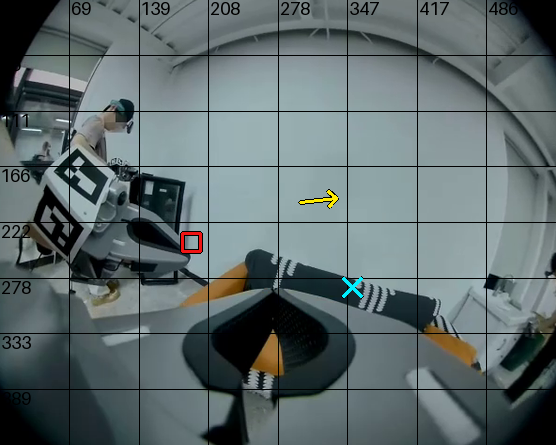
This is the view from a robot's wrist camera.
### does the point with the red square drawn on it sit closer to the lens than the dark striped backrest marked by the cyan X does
no

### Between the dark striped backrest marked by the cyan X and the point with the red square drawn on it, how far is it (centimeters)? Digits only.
150.2

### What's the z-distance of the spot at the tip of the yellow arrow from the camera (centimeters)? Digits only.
89.7

